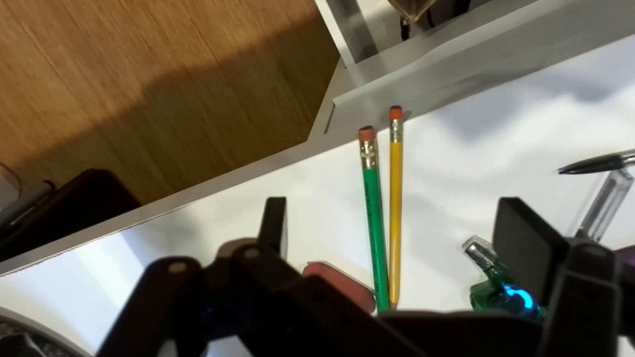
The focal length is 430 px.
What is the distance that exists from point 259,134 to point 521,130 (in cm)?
90.3

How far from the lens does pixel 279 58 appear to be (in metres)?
1.00

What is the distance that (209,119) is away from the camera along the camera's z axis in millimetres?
1109

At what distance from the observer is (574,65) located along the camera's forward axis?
230 mm

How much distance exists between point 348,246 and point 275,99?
790 mm

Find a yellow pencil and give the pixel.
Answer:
(395, 189)

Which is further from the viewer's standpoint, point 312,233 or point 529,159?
point 312,233

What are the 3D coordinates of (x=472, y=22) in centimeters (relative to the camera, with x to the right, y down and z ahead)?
(14.9, -15.0, 41.5)

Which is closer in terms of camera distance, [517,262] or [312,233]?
[517,262]

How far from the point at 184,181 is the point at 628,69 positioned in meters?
1.13

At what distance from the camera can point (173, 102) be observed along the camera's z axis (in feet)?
3.61

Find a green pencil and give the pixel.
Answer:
[373,220]

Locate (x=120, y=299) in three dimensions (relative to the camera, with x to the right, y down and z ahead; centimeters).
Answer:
(-17.1, 10.5, 37.7)

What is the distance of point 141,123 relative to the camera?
3.757 feet

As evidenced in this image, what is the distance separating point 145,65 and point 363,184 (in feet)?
3.10

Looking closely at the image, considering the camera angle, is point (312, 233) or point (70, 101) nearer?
point (312, 233)

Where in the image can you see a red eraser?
(340,284)

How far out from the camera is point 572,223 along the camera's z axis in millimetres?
275

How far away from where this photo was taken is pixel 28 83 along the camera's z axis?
1.13m

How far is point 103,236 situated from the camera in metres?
0.34
